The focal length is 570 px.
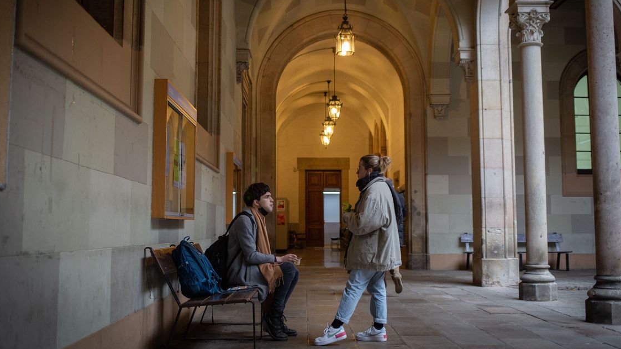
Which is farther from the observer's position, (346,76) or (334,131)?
(334,131)

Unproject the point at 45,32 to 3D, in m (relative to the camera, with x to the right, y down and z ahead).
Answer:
(-1.15, -0.62, 2.47)

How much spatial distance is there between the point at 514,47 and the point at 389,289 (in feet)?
26.0

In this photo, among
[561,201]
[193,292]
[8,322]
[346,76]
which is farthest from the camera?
[346,76]

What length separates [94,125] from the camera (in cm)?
311

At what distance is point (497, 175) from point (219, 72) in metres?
4.75

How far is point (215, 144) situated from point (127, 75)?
3.75 metres

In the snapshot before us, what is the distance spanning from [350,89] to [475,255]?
1451 cm

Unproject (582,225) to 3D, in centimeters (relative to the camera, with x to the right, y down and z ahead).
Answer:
(627, 117, 1310)

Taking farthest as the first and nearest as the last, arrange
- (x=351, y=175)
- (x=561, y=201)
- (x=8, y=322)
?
(x=351, y=175) > (x=561, y=201) > (x=8, y=322)

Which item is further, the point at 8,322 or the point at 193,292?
the point at 193,292

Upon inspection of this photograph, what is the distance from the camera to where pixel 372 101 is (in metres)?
22.0

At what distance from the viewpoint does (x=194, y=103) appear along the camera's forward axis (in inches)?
255

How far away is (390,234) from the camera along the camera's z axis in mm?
4571

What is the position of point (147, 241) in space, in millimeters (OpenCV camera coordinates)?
(-1182, 482, 4136)

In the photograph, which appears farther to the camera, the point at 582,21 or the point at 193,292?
the point at 582,21

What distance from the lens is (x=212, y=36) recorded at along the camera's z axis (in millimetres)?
7406

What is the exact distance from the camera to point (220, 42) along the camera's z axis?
306 inches

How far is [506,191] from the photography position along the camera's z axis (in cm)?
927

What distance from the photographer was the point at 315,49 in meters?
17.9

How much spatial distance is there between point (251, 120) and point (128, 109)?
979 centimetres

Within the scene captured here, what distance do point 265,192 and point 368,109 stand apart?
19.6 metres

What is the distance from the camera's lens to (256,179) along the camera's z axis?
1411cm
